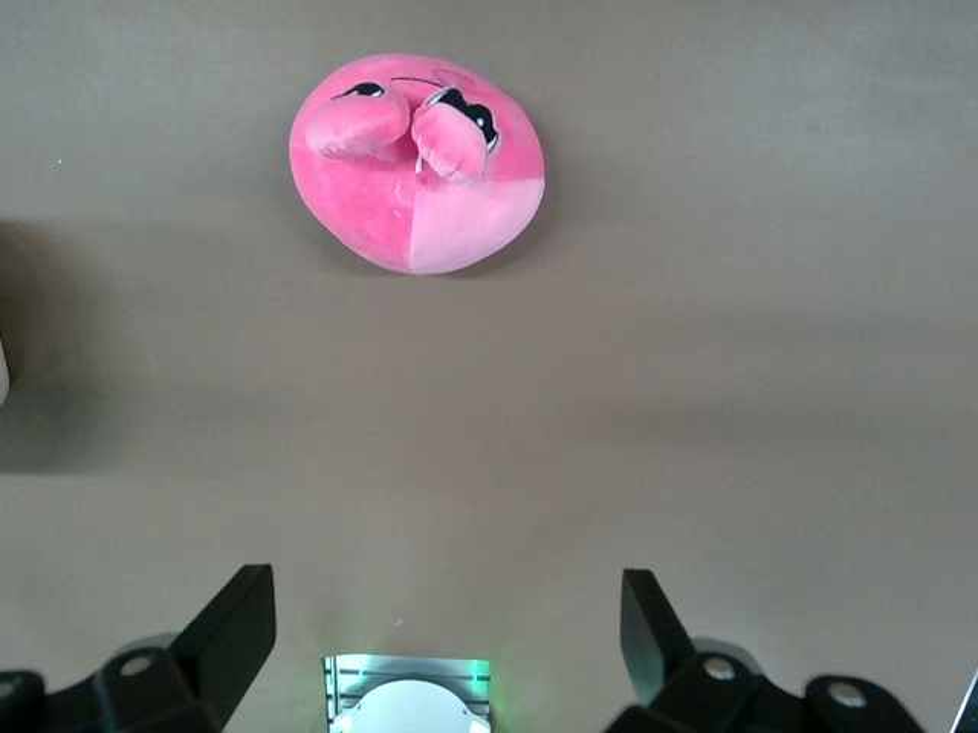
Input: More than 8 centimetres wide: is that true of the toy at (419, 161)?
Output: Yes
